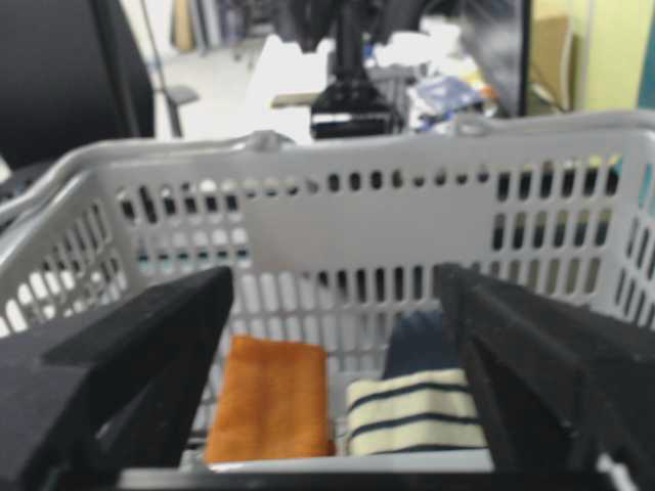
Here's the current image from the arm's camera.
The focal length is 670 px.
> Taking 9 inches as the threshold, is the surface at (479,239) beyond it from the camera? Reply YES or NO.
YES
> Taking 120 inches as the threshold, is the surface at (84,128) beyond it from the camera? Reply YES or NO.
NO
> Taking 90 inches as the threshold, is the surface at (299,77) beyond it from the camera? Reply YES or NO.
NO
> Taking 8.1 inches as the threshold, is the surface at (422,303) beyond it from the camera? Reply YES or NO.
YES
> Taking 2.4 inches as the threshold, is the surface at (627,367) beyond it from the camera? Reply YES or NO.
YES
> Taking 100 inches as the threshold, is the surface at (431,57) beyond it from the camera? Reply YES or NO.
NO
